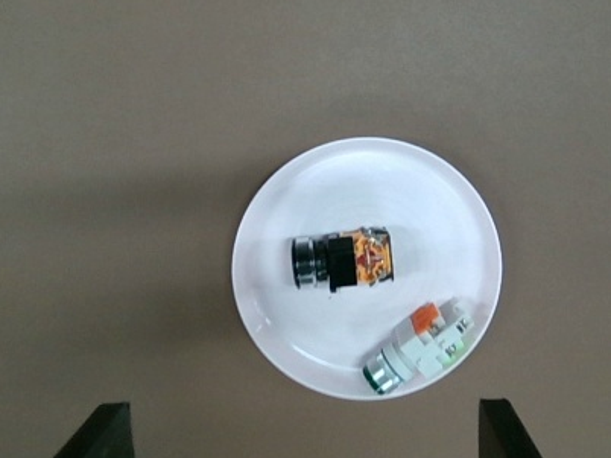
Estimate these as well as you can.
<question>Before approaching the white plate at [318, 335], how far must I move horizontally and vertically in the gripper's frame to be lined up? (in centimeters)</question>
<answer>0.5 centimeters left / 7.0 centimeters down</answer>
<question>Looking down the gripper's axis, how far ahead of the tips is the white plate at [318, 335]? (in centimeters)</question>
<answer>25.4 centimeters</answer>
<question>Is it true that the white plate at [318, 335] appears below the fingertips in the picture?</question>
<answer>no</answer>
